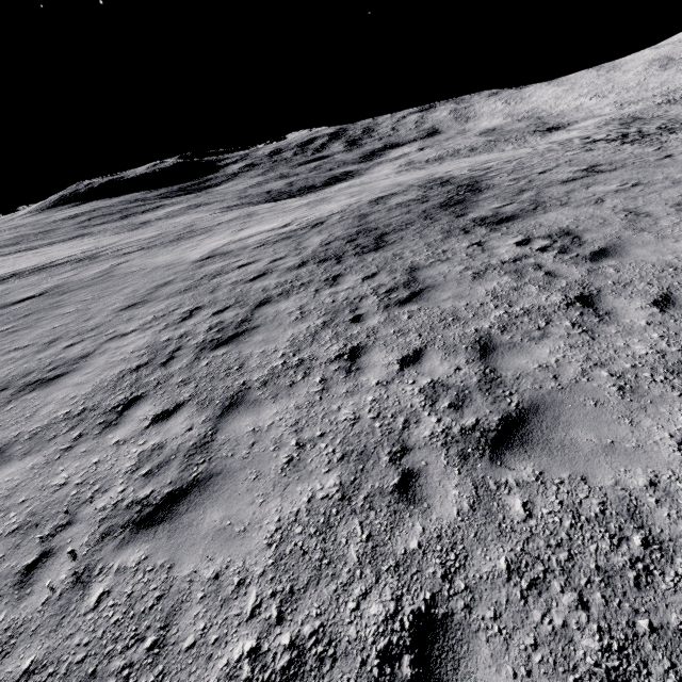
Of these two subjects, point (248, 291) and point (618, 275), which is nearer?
point (618, 275)

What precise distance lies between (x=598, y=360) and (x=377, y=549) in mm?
3848

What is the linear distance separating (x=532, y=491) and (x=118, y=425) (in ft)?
19.6

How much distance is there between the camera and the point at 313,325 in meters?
7.29

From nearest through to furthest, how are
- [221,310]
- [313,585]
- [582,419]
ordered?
[313,585]
[582,419]
[221,310]

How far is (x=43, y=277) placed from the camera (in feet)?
61.4

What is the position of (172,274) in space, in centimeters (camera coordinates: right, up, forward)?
(-682, 269, 1377)

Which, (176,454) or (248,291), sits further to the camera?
(248,291)

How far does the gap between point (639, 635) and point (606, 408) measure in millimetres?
2267

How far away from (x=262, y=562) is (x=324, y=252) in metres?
10.3

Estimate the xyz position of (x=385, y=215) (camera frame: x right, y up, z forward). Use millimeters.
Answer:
(1991, 5637, 15352)

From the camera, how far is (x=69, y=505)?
4.34 meters

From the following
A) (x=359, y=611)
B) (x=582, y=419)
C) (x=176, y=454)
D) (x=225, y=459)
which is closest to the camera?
(x=359, y=611)

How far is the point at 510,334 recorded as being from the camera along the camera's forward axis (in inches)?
218

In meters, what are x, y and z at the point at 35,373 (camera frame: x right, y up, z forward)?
(-7.29, -0.78, 8.14)

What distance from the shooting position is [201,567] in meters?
3.30

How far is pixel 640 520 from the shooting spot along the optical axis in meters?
2.89

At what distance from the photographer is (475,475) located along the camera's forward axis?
3541mm

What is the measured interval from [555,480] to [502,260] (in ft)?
20.1

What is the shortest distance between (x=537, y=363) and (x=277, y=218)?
1893cm

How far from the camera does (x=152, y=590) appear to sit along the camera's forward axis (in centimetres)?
321

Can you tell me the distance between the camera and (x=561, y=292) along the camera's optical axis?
6.36 metres

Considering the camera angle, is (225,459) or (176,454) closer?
(225,459)
